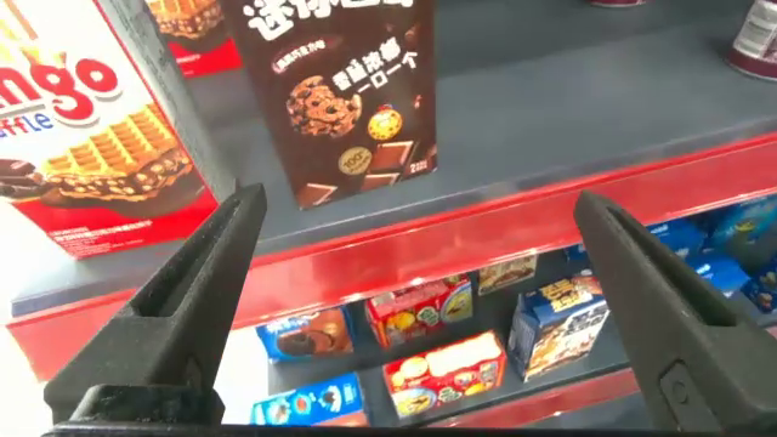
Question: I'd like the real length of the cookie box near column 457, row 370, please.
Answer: I'd put the cookie box near column 457, row 370 at 0.138 m.

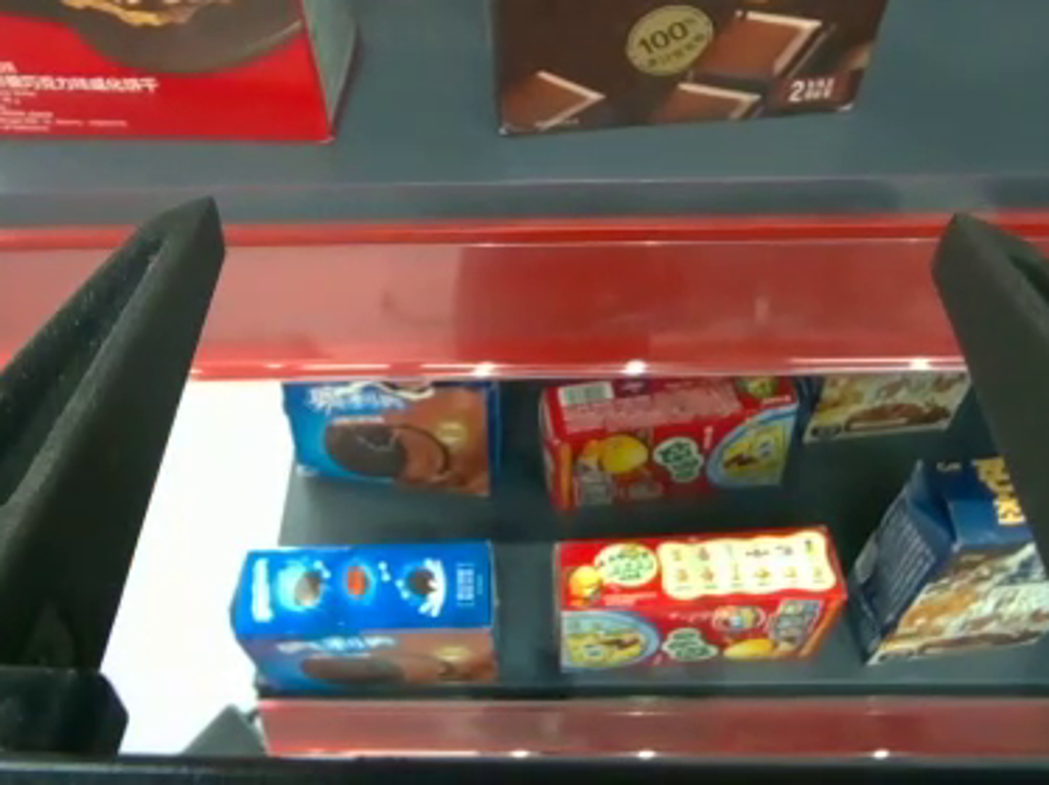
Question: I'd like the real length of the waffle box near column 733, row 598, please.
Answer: I'd put the waffle box near column 733, row 598 at 0.136 m.

